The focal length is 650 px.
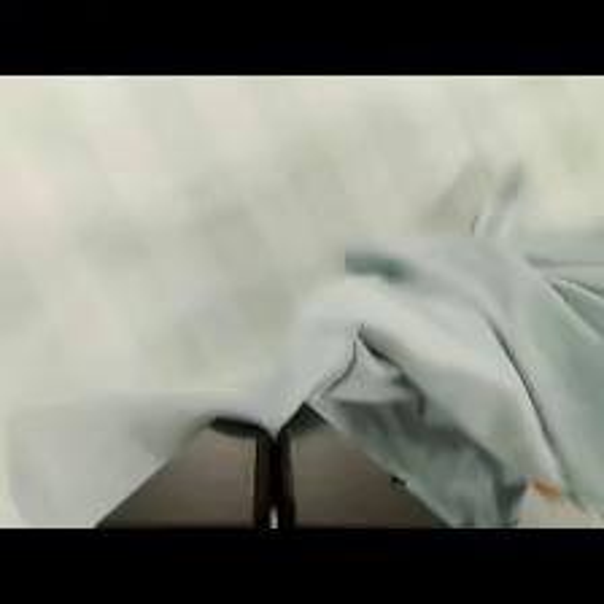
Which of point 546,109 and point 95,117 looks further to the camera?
point 546,109

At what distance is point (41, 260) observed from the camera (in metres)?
0.42

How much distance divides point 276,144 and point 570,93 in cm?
27.0

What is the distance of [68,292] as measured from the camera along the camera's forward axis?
1.381 ft

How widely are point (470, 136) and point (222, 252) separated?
22.6 cm

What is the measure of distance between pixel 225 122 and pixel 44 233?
0.479 feet

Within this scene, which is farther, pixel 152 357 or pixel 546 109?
pixel 546 109

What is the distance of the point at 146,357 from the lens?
43.1 cm

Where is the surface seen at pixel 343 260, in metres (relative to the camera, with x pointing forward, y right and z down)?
(0.477, 0.046, -0.038)

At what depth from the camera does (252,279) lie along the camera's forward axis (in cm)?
45.6

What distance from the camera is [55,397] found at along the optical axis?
0.41 metres

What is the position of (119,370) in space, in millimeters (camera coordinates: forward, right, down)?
(425, -106, 38)

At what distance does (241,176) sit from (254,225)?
0.117 ft

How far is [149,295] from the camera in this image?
1.428 ft

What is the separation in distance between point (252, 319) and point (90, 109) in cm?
17.8

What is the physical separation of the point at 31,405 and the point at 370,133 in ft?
1.02

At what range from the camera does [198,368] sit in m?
0.44

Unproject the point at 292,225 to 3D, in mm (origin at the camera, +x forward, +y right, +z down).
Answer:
(469, 8, -63)

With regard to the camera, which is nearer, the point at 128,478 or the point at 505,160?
the point at 128,478

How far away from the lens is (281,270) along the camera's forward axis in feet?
1.52

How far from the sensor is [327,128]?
0.48 meters
